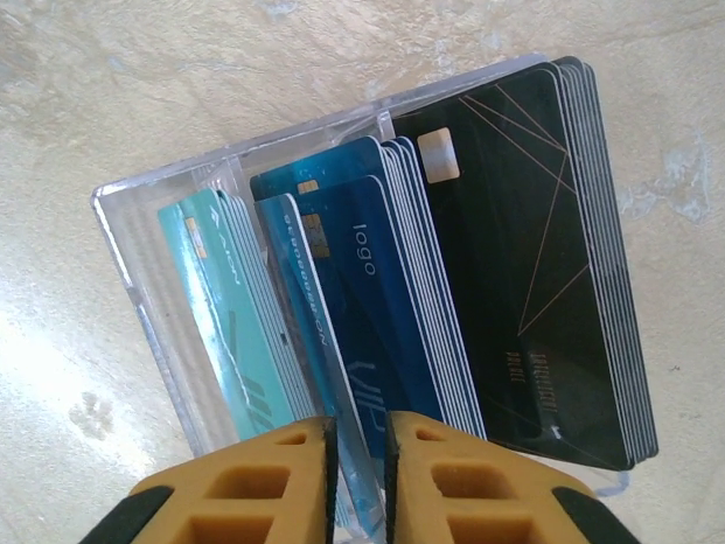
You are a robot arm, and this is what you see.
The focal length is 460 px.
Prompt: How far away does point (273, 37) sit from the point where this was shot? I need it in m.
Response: 0.142 metres

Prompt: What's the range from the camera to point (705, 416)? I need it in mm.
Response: 187 millimetres

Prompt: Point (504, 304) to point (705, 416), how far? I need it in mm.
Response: 147 millimetres

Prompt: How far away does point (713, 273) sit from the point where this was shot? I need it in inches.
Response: 6.9 inches

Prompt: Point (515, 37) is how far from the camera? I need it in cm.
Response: 15.1 centimetres

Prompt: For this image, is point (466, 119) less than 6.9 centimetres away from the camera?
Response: nope

